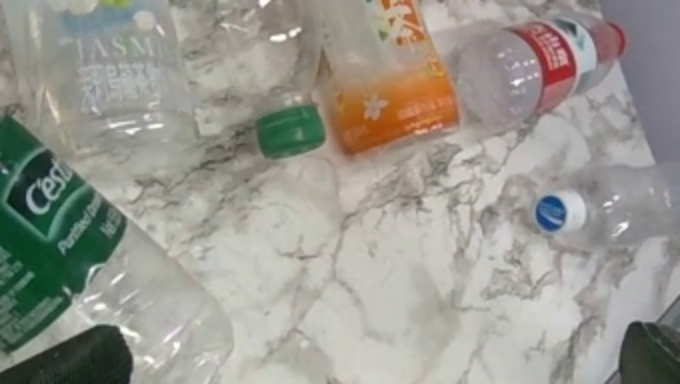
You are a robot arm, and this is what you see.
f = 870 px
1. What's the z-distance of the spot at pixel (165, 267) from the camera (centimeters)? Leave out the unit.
32.0
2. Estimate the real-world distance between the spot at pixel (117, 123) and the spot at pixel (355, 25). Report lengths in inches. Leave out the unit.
6.7
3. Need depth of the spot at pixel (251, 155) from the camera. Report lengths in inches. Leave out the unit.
17.5
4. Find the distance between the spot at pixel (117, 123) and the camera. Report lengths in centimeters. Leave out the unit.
32.0
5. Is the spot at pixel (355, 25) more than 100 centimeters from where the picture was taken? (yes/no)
No
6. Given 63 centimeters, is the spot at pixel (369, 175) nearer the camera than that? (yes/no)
Yes
